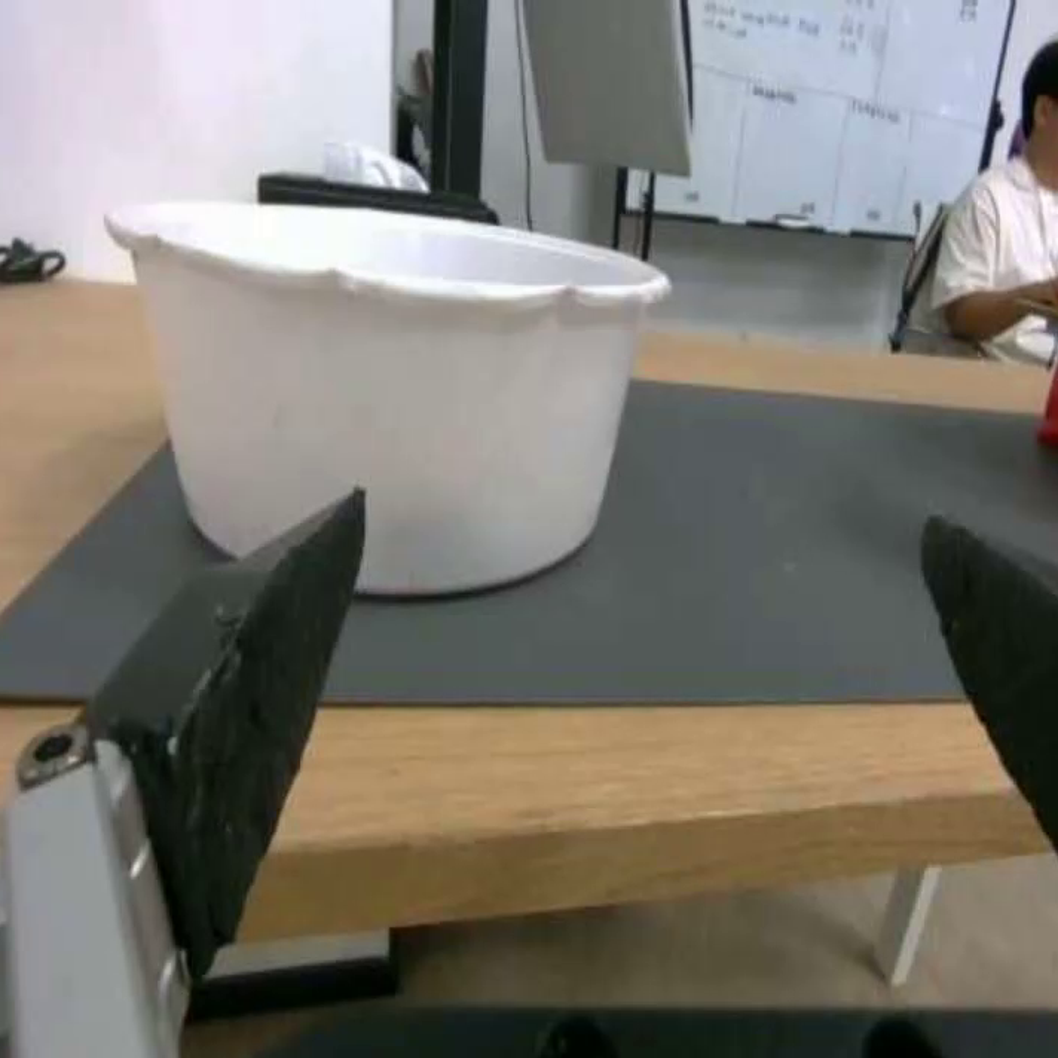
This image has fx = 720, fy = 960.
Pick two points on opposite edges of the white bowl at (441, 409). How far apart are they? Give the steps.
Actual size ≈ 17.9 cm
Opposite edges: (162, 377), (616, 430)
Apparent size = √((616 - 162)² + (430 - 377)²) = 457 px
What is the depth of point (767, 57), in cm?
279.8
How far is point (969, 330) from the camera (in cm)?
198.8
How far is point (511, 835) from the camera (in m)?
0.217
